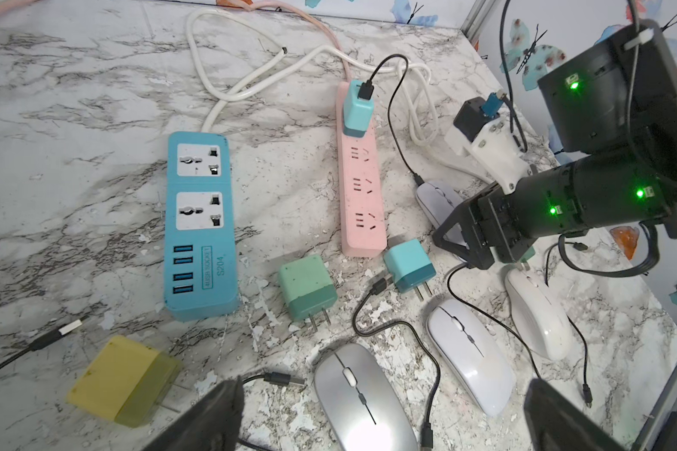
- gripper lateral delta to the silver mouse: 0.012 metres left
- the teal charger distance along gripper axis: 0.273 metres
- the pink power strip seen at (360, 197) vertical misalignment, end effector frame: 0.027 metres down
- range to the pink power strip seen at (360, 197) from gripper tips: 0.235 metres
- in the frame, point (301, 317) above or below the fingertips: above
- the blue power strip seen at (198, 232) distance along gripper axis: 0.147 metres
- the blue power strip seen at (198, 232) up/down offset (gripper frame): 0.022 metres down
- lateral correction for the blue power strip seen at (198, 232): 0.147 metres left
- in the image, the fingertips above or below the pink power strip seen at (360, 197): below
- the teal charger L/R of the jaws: left
